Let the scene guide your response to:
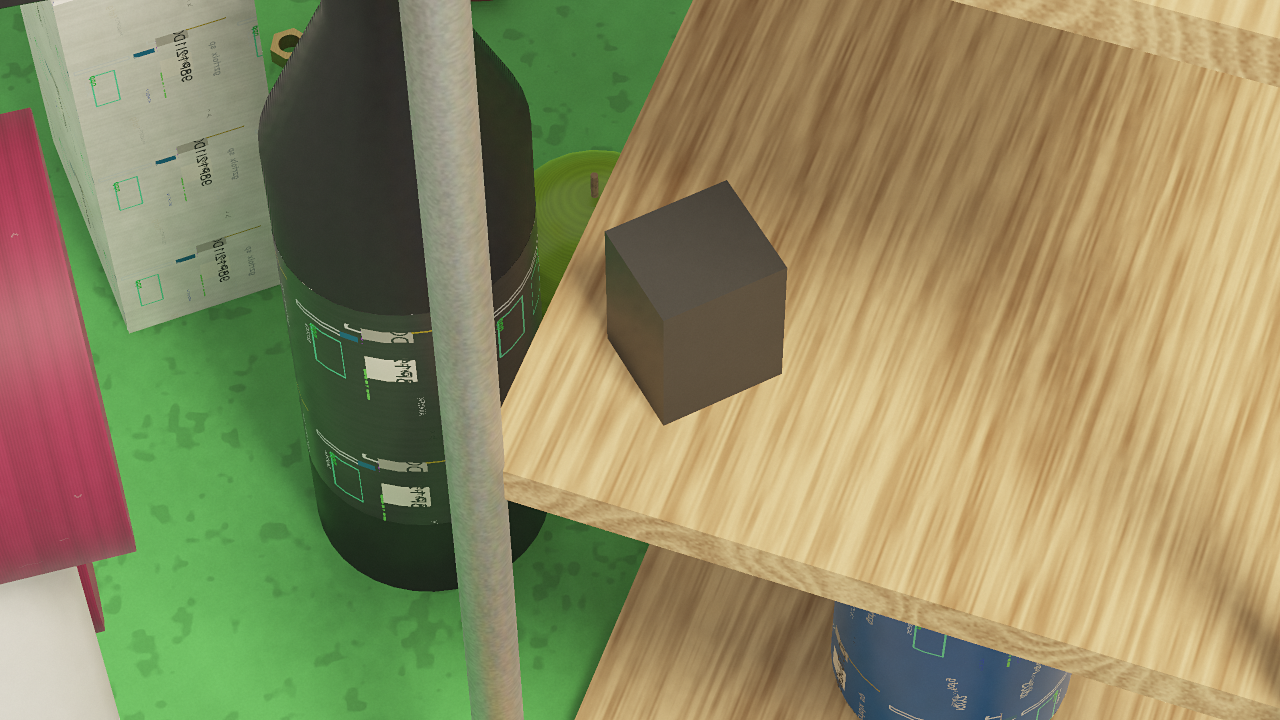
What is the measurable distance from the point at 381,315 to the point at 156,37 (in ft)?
0.44

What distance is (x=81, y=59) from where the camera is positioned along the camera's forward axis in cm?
97.3

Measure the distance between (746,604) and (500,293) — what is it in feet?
0.50

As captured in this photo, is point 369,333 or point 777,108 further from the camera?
point 369,333

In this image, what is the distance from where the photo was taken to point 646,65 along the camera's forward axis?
1154 mm

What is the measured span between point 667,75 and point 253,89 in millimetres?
210

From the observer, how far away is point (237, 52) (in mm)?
998

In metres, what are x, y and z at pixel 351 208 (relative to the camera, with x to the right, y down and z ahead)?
(-0.078, -0.041, 0.873)

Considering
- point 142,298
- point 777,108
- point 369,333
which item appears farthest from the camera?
point 142,298

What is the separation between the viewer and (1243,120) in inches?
33.01

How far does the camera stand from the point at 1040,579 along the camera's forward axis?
0.76m

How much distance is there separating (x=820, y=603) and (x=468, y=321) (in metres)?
0.32

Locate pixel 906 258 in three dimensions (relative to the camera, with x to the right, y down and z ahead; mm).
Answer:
(67, -26, 813)

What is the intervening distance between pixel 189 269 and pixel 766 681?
0.791 ft

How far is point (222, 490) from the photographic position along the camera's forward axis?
1.05 m

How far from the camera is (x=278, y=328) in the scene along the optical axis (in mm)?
1088

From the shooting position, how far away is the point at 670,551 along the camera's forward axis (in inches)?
40.23

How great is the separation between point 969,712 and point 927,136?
0.651 ft

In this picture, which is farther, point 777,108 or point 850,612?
point 850,612

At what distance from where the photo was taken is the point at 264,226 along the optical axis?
3.511ft

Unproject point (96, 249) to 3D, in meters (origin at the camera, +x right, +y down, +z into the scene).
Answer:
(-0.186, -0.038, 1.105)

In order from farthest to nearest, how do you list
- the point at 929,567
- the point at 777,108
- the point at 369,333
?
the point at 369,333 > the point at 777,108 > the point at 929,567

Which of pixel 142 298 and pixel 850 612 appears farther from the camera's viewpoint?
pixel 142 298
